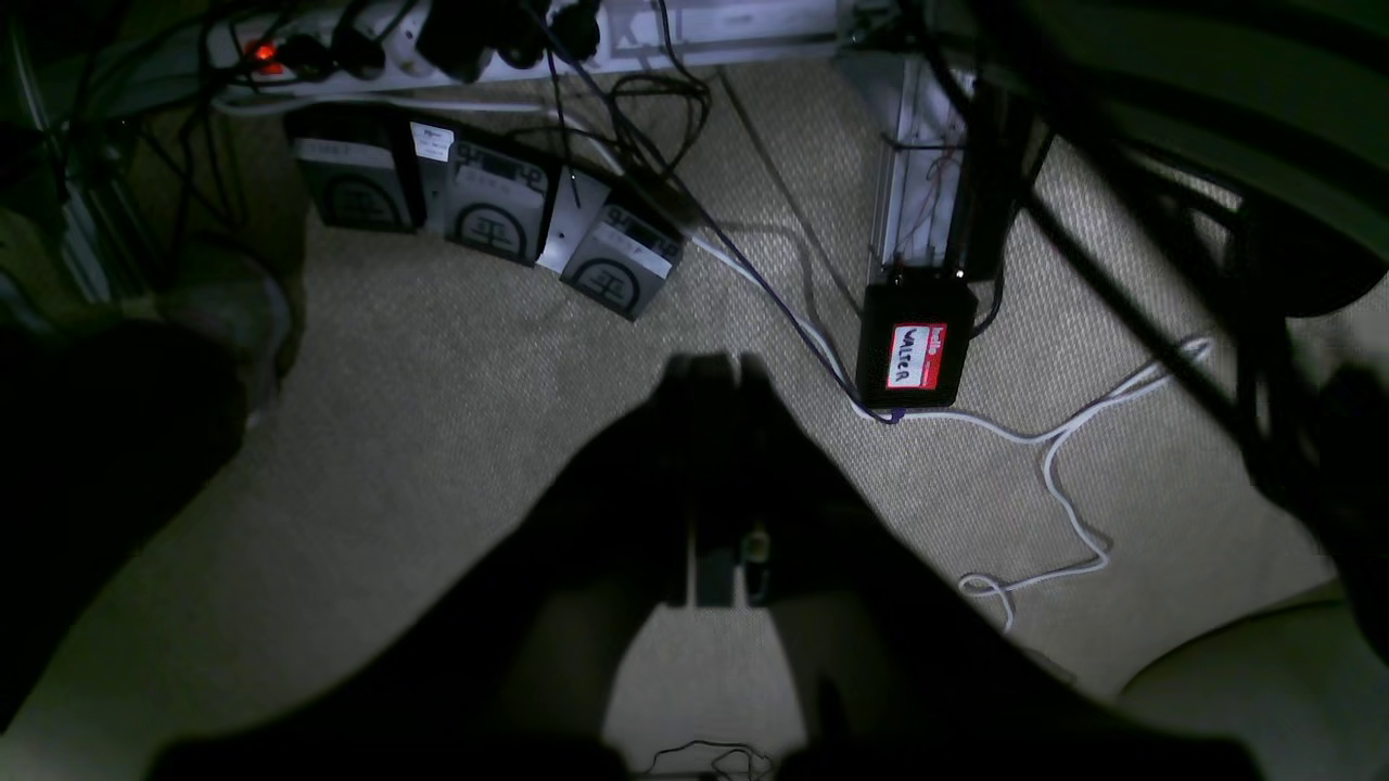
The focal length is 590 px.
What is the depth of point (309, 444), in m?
0.83
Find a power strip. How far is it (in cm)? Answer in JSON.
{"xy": [406, 43], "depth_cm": 43.8}
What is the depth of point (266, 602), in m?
1.07
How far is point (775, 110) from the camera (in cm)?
55.4
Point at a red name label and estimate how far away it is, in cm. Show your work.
Location: (915, 347)
Edge pixels: (913, 389), (920, 323)
Size in pixels = √((920 - 913)² + (389 - 323)²) = 66 px
Actual size ≈ 7.0 cm
Distance from the camera = focal length × actual size / size in pixels = 590 × 7.0 / 66 = 62.6 cm
